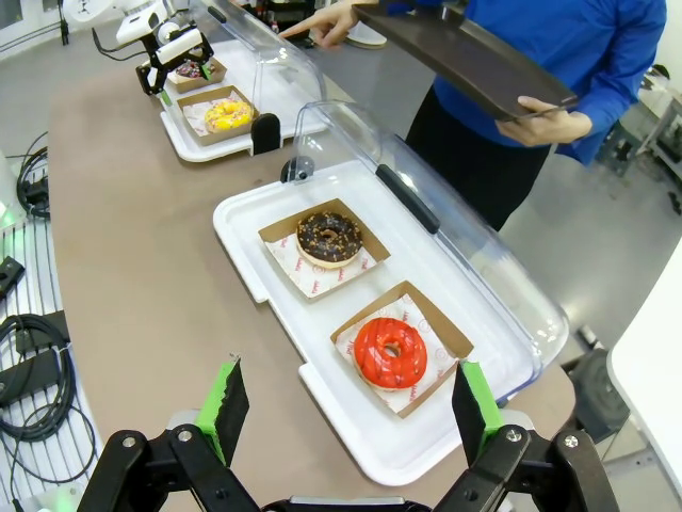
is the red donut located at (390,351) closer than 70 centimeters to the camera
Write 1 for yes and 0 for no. 1
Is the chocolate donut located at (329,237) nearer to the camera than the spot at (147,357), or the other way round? Going with the spot at (147,357).
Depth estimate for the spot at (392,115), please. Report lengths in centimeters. It's roughly 247.2 centimeters from the lens.
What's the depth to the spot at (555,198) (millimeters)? Close to 2314 millimeters.
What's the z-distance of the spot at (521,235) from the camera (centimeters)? It's 203.8 centimeters away.
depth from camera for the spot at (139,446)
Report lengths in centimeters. I'd estimate 8.3 centimeters.
